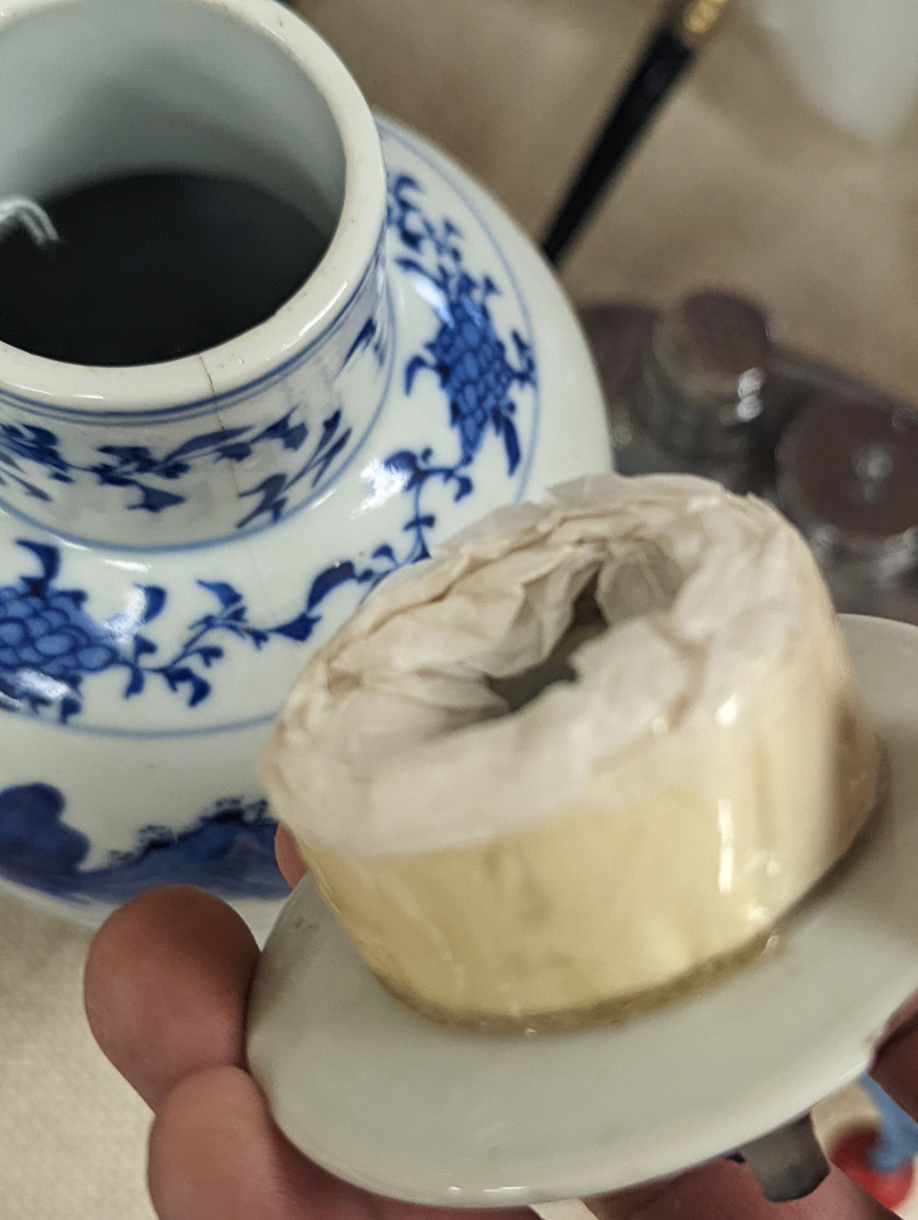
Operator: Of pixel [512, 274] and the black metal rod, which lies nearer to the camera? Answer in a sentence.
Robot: I'd say pixel [512, 274].
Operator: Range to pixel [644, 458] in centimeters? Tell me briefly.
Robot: About 33.8 cm from the camera.
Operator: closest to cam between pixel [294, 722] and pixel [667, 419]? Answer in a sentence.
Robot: It's pixel [294, 722].
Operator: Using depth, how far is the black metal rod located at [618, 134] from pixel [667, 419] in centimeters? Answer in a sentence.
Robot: It's about 5.1 cm.
